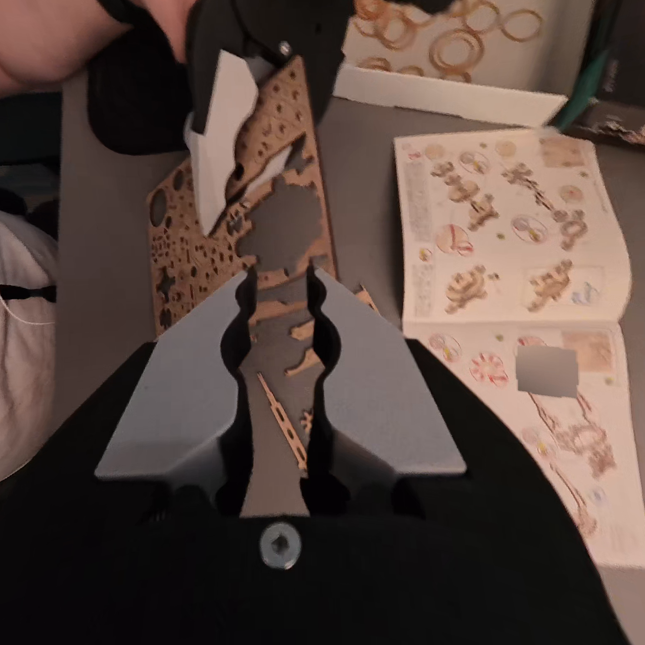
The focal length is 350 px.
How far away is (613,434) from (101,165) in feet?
1.45

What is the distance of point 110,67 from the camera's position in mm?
274

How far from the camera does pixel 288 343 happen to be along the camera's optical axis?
26.9cm

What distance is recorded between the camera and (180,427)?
2.77 inches

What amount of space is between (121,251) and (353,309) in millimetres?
255

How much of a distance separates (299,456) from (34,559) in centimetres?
21.9

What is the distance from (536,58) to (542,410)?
0.872 ft

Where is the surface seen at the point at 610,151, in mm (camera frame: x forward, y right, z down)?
(273, 208, -126)

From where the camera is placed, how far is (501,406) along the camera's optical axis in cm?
25.9

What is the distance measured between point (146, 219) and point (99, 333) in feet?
0.34

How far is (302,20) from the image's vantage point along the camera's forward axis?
0.564 feet

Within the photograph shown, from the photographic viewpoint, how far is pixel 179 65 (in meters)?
0.27

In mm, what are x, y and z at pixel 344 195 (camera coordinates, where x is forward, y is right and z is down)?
(278, 16, -102)

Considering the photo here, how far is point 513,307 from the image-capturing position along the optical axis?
10.11 inches

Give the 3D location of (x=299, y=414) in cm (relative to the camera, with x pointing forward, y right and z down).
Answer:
(26.4, -1.9, 6.8)

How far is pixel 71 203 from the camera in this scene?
0.28 meters

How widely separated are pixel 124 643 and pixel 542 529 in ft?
0.20

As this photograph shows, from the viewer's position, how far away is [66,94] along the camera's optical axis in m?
0.29
